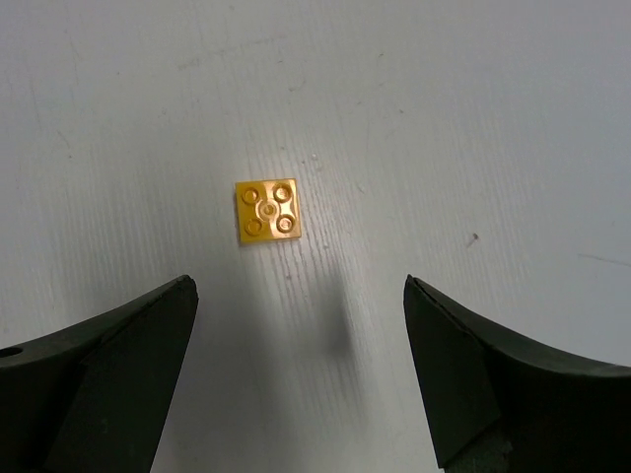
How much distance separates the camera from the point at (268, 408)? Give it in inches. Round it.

roughly 8 inches

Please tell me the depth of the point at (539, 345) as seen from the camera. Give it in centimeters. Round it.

roughly 8 centimeters

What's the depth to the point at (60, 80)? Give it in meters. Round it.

roughly 0.21 meters

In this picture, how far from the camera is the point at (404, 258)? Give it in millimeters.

roughly 229 millimeters

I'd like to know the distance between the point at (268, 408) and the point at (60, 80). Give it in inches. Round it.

roughly 8 inches

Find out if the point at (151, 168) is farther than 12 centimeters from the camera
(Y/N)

Y

